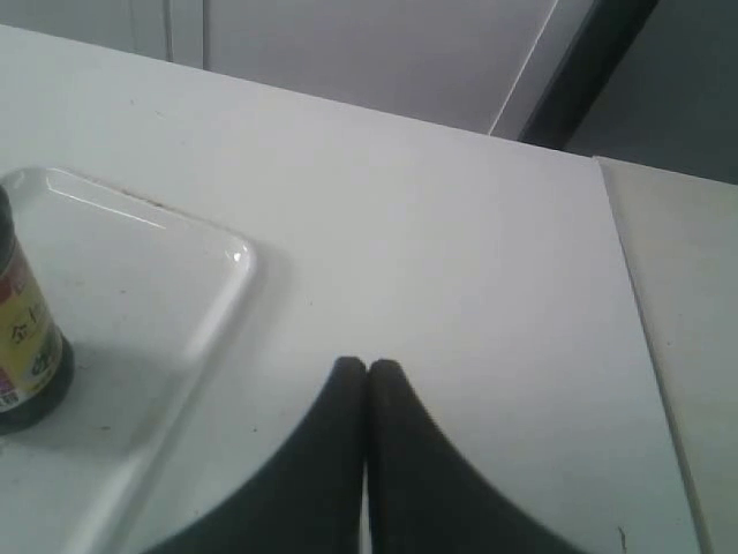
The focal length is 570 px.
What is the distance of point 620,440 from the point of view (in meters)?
0.386

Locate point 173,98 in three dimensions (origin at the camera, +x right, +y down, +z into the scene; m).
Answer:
(-0.173, -0.139, 0.513)

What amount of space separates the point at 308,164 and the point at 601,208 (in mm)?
273

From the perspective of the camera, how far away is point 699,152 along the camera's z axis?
85.0cm

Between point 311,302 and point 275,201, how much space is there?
10.0cm

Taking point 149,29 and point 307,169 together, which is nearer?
point 307,169

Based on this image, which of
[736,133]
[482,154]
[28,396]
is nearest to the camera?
[28,396]

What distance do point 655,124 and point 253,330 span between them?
0.735 metres

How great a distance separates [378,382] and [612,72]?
2.862 feet

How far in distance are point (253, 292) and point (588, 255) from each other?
28.5 cm

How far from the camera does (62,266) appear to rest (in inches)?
15.17

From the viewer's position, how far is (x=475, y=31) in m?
0.872

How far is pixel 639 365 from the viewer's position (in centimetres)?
42.8

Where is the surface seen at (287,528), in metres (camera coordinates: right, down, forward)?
(-0.009, 0.030, 0.062)

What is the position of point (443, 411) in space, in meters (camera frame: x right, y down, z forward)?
(0.050, 0.104, 0.374)

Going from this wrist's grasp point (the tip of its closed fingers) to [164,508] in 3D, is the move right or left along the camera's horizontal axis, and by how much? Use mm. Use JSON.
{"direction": "left", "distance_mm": 108}

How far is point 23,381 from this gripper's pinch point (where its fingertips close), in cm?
23.4

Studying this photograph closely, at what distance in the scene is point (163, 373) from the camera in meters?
0.352

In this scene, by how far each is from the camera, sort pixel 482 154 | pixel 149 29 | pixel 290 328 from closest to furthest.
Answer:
pixel 290 328 → pixel 482 154 → pixel 149 29

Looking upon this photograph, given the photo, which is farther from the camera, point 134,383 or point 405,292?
point 405,292

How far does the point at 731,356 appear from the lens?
1.489 ft

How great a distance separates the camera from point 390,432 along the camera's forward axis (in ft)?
0.287

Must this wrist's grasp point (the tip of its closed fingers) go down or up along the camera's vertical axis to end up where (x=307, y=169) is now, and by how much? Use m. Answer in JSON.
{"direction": "up", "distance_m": 0.104}

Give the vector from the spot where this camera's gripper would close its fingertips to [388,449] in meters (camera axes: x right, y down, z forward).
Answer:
(0.004, -0.003, -0.037)

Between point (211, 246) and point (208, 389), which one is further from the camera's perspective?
point (211, 246)

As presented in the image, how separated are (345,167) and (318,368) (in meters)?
0.196

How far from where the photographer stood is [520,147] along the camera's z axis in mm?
564
